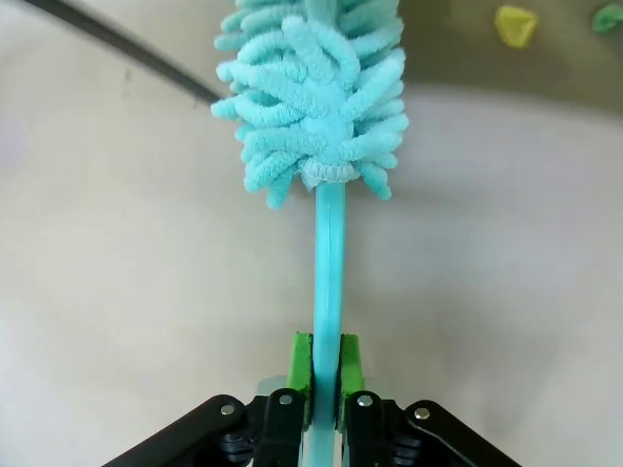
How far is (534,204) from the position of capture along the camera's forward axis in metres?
0.16

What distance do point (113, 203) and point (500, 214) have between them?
0.24 metres

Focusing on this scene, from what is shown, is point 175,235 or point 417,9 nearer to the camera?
point 417,9

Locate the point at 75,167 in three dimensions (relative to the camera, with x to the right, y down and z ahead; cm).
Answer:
(-17.9, -5.2, 25.2)

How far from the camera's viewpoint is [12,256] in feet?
0.96

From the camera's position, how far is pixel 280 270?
8.02 inches

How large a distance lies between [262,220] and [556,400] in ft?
0.61

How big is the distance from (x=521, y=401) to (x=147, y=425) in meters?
0.25

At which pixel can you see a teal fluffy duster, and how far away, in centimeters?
(317, 88), 11.9 centimeters

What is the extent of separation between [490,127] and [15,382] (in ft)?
1.61

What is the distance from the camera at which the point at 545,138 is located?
0.516 feet

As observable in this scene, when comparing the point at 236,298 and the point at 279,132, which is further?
the point at 236,298

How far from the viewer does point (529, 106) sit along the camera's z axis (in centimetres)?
15.9

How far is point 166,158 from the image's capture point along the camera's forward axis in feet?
0.73

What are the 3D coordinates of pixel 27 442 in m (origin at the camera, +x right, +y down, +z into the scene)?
(-0.343, 0.251, 0.323)

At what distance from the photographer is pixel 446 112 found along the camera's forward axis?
0.564 feet

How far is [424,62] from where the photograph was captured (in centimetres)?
17.3

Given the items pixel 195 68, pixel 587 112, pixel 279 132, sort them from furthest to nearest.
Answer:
pixel 195 68 → pixel 587 112 → pixel 279 132
